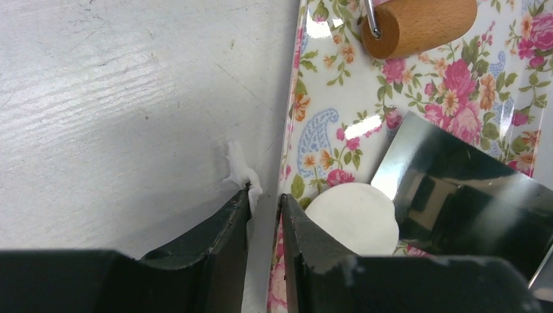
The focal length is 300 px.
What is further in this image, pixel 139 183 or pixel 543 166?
pixel 543 166

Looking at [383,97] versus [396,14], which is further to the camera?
[383,97]

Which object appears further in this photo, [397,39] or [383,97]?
[383,97]

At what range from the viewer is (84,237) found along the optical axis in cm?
12.7

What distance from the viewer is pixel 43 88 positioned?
0.116 m

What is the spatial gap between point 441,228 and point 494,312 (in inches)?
7.22

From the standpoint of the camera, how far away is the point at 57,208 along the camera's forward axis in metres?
0.122

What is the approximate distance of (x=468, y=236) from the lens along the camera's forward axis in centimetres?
19.1

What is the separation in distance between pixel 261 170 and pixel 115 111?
0.236 feet

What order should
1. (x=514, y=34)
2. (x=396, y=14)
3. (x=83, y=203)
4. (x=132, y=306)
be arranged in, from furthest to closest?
(x=514, y=34)
(x=396, y=14)
(x=83, y=203)
(x=132, y=306)

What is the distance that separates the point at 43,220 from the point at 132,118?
5.4 cm

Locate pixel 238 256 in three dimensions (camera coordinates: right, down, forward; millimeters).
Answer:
(-13, 35, 104)

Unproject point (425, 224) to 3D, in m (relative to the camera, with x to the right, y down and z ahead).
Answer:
(0.094, 0.043, 0.188)

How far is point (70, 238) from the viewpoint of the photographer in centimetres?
12.5

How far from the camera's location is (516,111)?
232 millimetres

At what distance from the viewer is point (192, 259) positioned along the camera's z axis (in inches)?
2.62

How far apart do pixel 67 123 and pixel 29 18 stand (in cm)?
4.0

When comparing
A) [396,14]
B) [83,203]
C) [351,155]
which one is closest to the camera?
[83,203]

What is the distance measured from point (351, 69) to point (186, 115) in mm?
93

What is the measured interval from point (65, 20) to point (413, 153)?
184mm

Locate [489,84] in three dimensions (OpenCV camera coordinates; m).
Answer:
(0.152, -0.052, 0.216)

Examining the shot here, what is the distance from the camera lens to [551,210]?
0.636 feet

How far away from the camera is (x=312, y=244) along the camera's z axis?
8.2 centimetres
